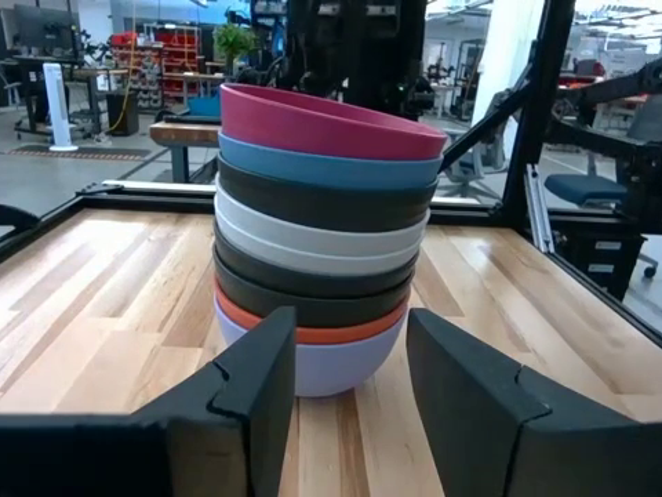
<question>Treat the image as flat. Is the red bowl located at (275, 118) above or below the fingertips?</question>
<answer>above</answer>
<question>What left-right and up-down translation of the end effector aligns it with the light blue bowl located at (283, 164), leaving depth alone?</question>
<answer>left: 1.1 in; up: 0.8 in</answer>
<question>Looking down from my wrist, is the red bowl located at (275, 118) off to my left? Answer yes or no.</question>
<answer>yes</answer>
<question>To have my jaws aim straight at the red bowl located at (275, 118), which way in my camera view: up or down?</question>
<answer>up</answer>
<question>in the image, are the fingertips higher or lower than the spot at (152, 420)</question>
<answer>higher</answer>
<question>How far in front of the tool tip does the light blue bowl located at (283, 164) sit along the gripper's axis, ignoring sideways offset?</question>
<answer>5.2 in</answer>
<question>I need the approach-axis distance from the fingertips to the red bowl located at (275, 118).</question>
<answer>5.2 in</answer>
